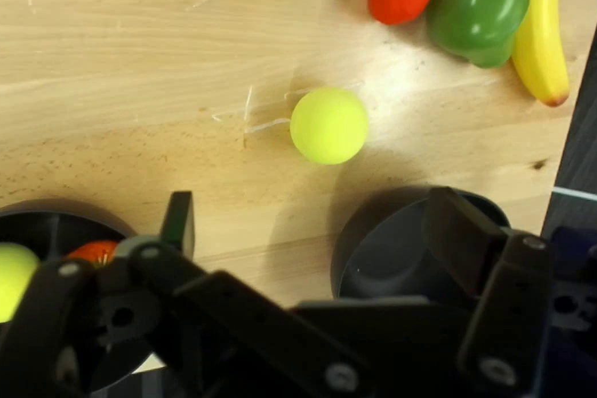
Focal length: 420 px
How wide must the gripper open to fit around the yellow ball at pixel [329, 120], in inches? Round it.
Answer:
Approximately 2 inches.
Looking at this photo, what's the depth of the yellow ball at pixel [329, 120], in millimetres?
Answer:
I'd estimate 303 millimetres.
